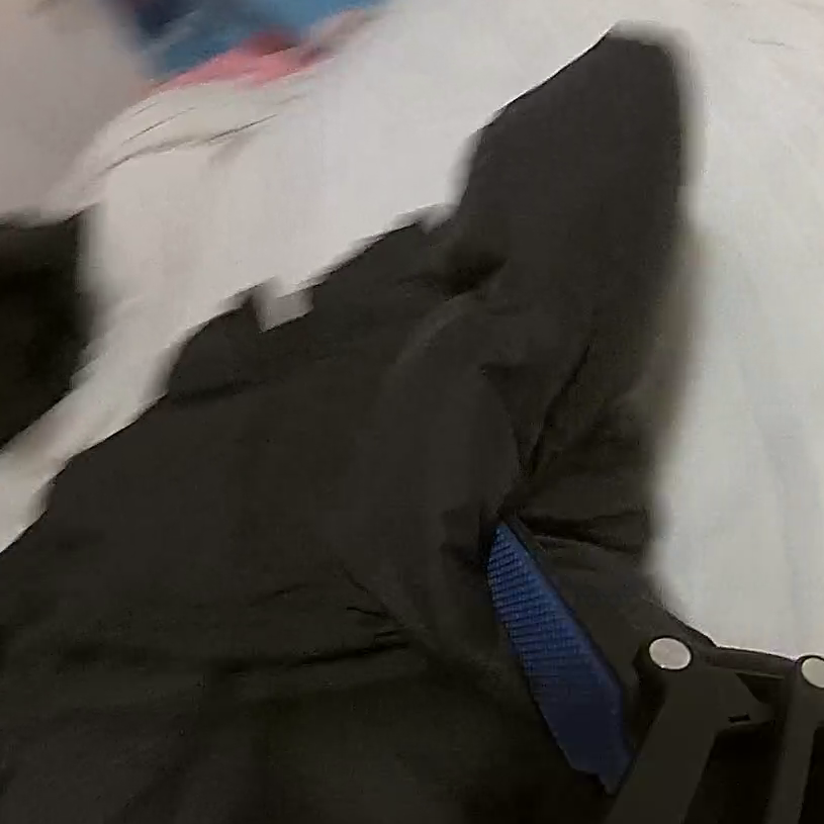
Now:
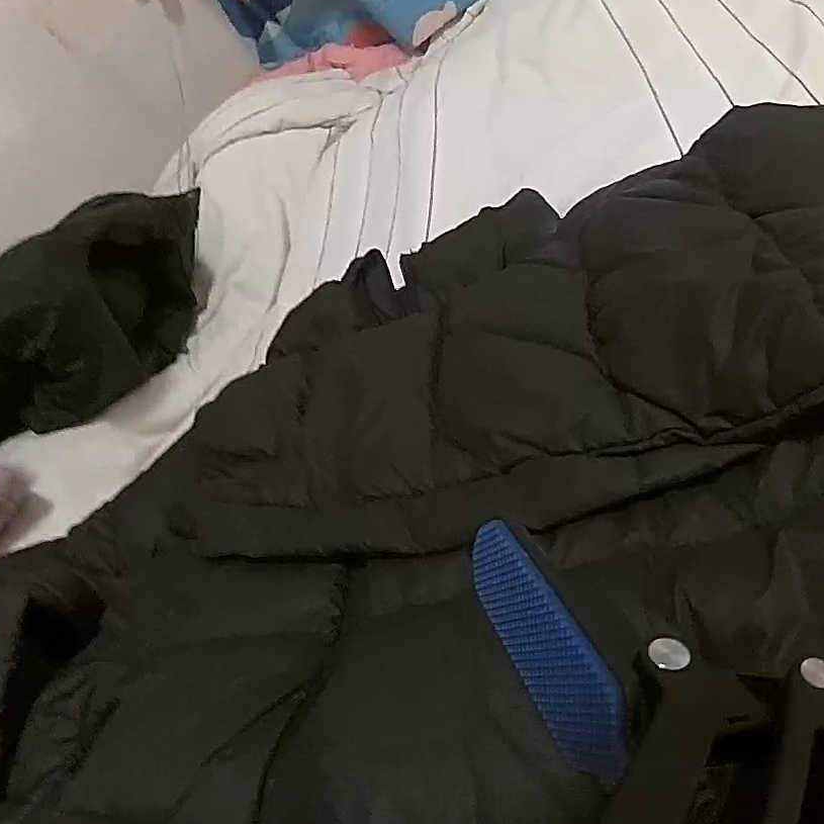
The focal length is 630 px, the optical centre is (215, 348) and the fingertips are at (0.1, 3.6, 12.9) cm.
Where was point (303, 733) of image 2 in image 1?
[189, 811]
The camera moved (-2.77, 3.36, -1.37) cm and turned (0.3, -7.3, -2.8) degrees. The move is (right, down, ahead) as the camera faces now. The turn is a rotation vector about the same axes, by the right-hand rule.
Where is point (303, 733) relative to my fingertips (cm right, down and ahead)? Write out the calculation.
Same point in image 1: (189, 811)
Lens distortion: too large to triangulate
Depth by eye: about 19.8 cm
Right of the camera: about 3.2 cm
Down from the camera: about 14.1 cm
Offset = (right, down, depth) - fingertips = (3.2, 14.1, 19.8) - (0.1, 3.6, 12.9) = (3.1, 10.5, 6.9) cm
Between the fingers? no
